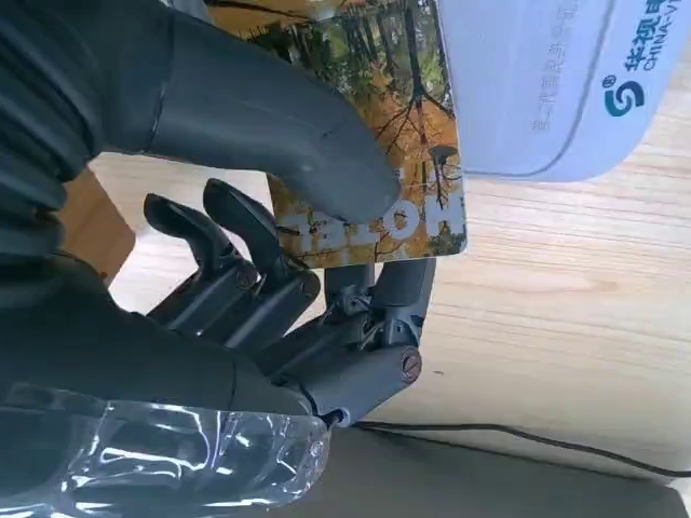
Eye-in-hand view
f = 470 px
Between the white rounded plastic sensor at 540,87 and pixel 681,242, the object deeper in the scene is pixel 681,242.
By my estimate, the pale wooden bench at 627,302 is twenty-three centimetres from the camera.
Measured from the camera, the closer of pixel 677,215 and pixel 524,270 is pixel 677,215.
